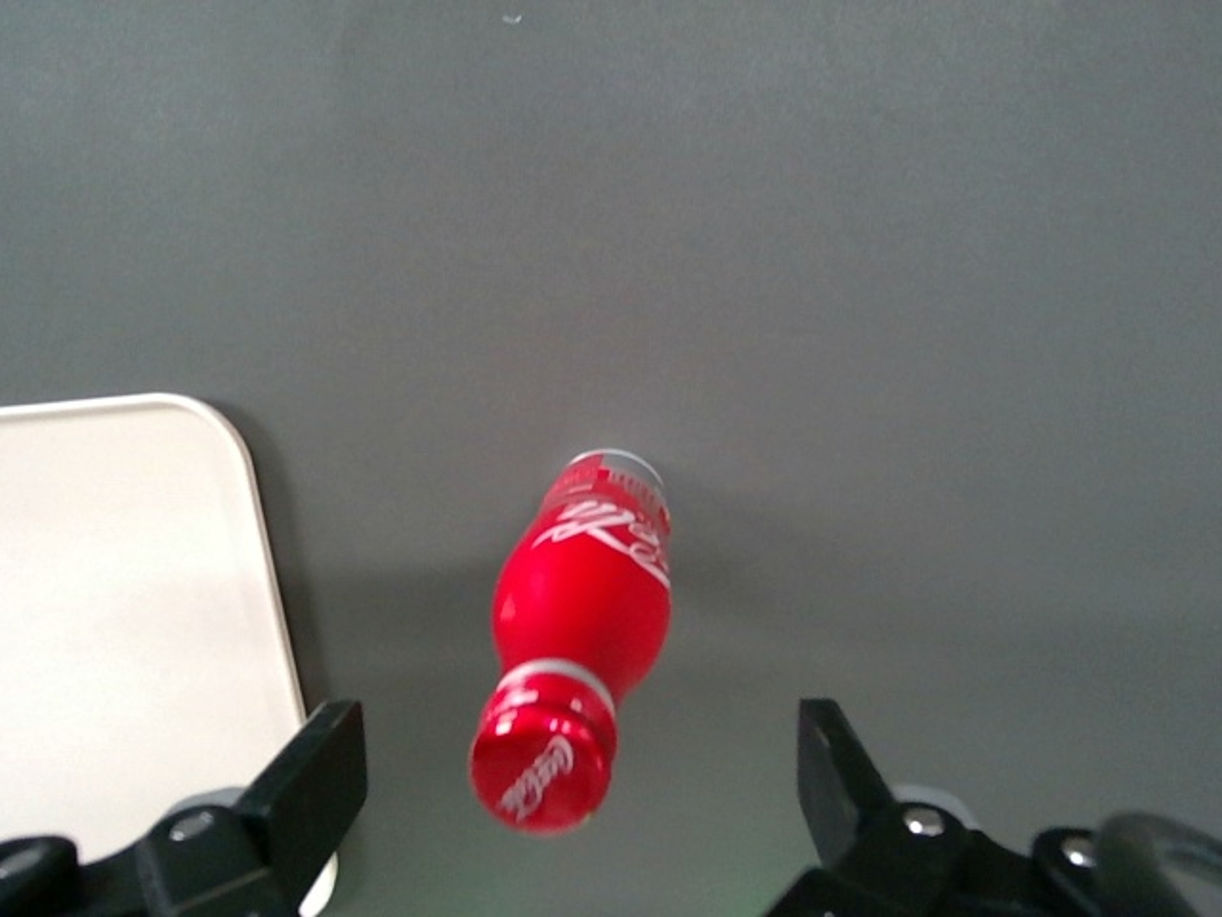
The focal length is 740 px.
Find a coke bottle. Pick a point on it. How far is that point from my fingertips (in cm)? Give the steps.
Where the fingertips would meet: pixel (573, 712), depth ≈ 15.5 cm
Coke bottle: pixel (583, 587), depth ≈ 18.6 cm
Ahead = object depth - fingertip depth = 18.6 - 15.5 = 3.1 cm
Right of the fingertips ≈ 0.0 cm
Down from the fingertips ≈ -2.1 cm
Straight-line distance = sqrt(ahead^2 + right^2 + down^2) = sqrt(3.1^2 + 0.0^2 + (-2.1)^2) = 3.7 cm
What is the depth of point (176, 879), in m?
0.087
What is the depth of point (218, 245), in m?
0.300
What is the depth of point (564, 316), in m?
0.301
